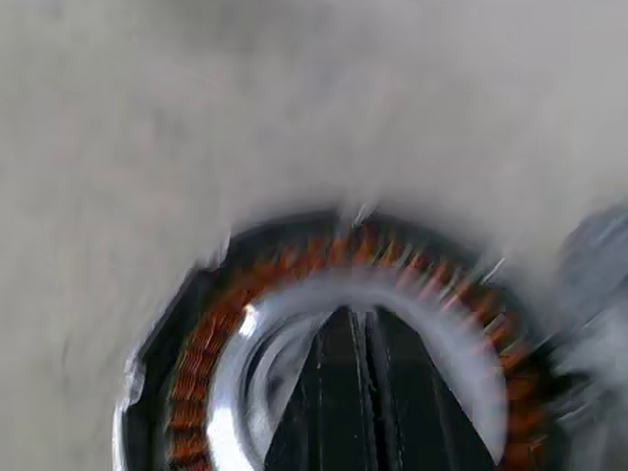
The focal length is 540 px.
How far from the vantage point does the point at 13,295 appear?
5.34 inches

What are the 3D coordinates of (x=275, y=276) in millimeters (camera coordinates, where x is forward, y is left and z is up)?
(108, 8, -8)

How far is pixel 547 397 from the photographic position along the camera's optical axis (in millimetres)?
106

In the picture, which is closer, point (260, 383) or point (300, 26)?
point (260, 383)

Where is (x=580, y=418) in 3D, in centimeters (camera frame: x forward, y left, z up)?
(10.7, -5.3, -3.6)

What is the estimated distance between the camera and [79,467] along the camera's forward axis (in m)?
0.115

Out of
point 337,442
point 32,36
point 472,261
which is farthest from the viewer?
point 32,36

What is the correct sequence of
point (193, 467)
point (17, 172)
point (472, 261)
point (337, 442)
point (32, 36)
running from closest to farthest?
point (337, 442), point (193, 467), point (472, 261), point (17, 172), point (32, 36)

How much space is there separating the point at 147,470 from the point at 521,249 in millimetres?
110

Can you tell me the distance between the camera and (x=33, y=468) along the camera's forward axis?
4.49 inches

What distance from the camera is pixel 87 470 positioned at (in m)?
0.115

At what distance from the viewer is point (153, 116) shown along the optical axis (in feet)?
0.565

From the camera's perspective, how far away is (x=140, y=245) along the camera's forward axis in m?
0.146

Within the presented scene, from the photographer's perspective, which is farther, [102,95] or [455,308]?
[102,95]

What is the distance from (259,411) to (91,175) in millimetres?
97

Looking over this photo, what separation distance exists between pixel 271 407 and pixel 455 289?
43mm

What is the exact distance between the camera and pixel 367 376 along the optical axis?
0.254 ft

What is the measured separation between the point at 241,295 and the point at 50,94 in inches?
4.53

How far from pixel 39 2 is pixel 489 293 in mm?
193

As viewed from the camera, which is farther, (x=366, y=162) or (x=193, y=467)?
(x=366, y=162)

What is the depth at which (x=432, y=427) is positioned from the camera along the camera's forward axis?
66 mm

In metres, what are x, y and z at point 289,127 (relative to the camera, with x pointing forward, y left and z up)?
(0.173, 0.008, 0.034)

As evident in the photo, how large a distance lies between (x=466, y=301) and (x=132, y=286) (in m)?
0.084
